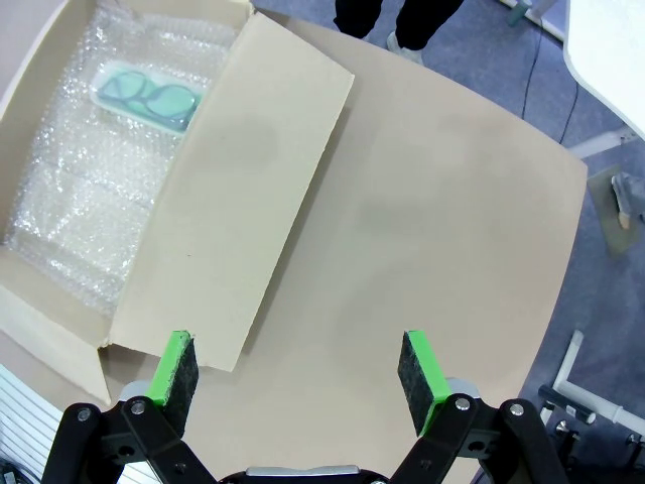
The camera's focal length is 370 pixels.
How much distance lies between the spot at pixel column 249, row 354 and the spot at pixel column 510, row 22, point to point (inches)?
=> 69.2
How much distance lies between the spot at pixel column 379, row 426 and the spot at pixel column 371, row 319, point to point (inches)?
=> 5.2
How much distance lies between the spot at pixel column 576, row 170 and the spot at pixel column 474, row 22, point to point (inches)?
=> 51.5
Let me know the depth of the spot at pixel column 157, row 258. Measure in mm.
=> 294
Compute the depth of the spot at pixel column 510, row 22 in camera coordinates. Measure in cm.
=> 129.9
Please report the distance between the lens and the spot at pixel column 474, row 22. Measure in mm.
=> 1305
